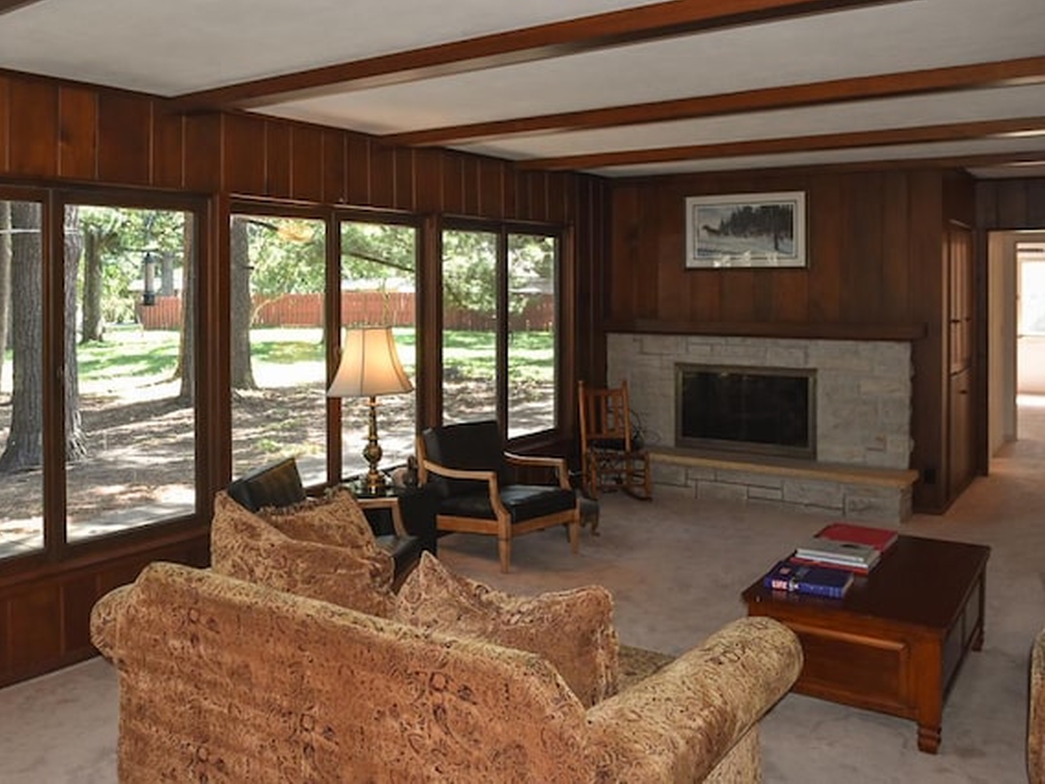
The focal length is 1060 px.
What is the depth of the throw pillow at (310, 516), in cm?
348.0
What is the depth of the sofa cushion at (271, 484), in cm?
417.6
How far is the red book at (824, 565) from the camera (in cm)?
416.4
